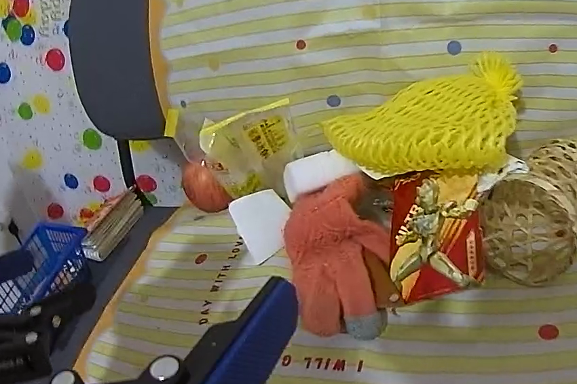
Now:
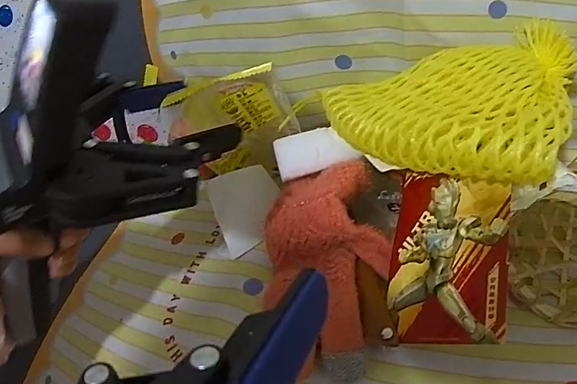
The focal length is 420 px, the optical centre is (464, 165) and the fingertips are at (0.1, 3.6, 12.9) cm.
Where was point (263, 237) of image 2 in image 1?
[283, 243]
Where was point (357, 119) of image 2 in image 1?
[355, 137]
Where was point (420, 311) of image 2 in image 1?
[418, 276]
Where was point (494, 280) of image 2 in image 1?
[472, 242]
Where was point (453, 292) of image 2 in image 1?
[441, 256]
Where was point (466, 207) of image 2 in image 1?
[445, 195]
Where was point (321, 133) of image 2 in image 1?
[324, 156]
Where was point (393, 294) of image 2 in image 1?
[395, 269]
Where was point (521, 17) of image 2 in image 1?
[473, 51]
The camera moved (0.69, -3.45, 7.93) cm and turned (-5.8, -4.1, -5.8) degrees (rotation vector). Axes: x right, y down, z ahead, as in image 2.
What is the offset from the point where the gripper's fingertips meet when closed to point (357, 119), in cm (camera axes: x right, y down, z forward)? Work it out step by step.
In image 1: (355, 137)
Lens distortion: small
Corrected for the turn = (355, 137) rotated by (5.8, 4.1, 5.8) degrees = (391, 85)
Shift in x = 391 - 357 = 34 px
Pixels from centre = 391 - 464 = -73 px
Depth = (focal length * move right - pixels from centre * move ahead) / shift = (420 * 0.69 - (-73) * 7.93) / 34 = (289.8 - (-578.89)) / 34 = 868.69 / 34 = 25.5 cm
Right of the camera ~ -6.7 cm
Down from the camera ~ -2.9 cm
Offset = (right, down, depth) - fingertips = (-6.7, -2.9, 25.5) - (0.1, 3.6, 12.9) = (-6.8, -6.5, 12.6) cm
Is that point where the fingertips would close? no
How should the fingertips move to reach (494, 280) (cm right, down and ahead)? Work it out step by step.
In image 1: (472, 242)
Lens distortion: small
Corrected for the turn = (472, 242) rotated by (5.8, 4.1, 5.8) degrees = (496, 201)
Shift in y = 201 - 280 = -79 px
Pixels from centre = 201 - 165 = 36 px
Depth = (focal length * move down - pixels from centre * move ahead) / shift = (420 * (-3.45) - 36 * 7.93) / (-79) = (-1449 - 285.48) / (-79) = -1734.48 / (-79) = 22.0 cm
Right of the camera ~ 1.6 cm
Down from the camera ~ 6.2 cm
Offset = (right, down, depth) - fingertips = (1.6, 6.2, 22.0) - (0.1, 3.6, 12.9) = (1.5, 2.6, 9.1) cm
Is that point where the fingertips would close? no
